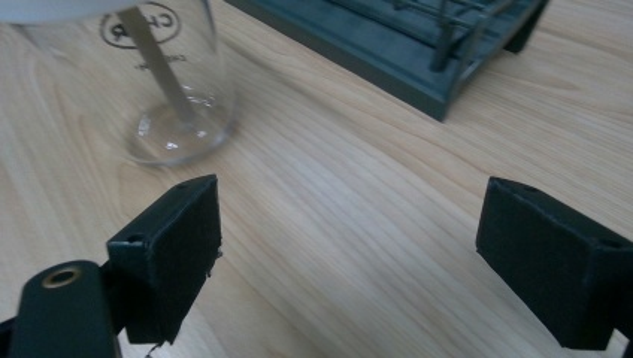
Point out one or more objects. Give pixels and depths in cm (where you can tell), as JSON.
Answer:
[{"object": "basket", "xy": [417, 45], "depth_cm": 19.7}, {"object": "jar", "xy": [167, 82]}]

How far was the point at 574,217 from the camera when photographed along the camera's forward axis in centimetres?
7.0

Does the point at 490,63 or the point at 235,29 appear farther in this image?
the point at 235,29

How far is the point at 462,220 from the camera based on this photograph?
0.15 metres

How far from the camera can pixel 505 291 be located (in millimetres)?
127

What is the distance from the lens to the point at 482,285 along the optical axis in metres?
0.13

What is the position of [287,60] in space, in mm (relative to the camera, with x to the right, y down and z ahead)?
(-20, -84, 229)

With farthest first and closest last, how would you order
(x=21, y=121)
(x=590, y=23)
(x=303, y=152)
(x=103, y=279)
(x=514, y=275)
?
(x=590, y=23) → (x=21, y=121) → (x=303, y=152) → (x=514, y=275) → (x=103, y=279)

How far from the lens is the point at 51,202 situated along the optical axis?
0.16 metres

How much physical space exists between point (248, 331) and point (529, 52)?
24.5cm

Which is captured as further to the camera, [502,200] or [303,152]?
[303,152]

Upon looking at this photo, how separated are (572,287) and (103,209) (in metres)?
0.18

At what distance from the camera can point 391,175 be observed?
0.16 meters

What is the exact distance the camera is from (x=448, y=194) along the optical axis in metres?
0.15

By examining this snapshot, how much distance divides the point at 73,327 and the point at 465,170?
16.2 cm

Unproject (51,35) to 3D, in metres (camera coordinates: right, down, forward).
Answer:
(-0.088, -0.048, 0.107)

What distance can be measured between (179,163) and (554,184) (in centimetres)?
19.0

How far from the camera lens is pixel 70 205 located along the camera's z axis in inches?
6.38
